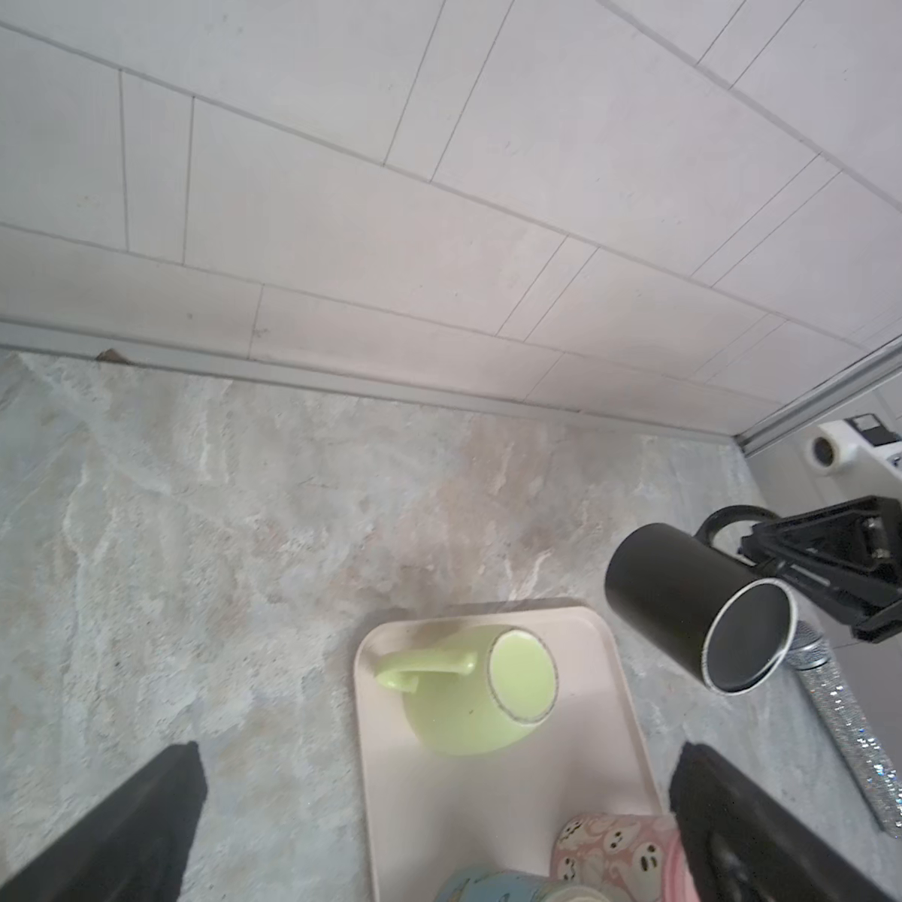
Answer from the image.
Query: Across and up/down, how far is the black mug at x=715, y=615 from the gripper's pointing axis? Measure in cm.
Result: right 17.1 and down 12.9
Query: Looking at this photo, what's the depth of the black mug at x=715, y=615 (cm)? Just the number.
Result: 31.5
